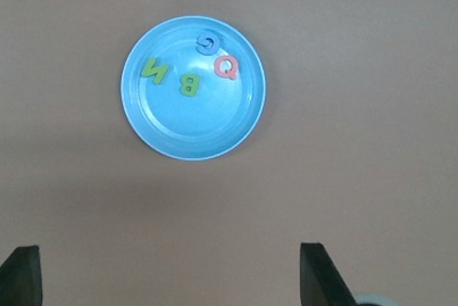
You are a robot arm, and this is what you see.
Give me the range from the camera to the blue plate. 62.2 cm
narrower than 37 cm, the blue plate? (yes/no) yes
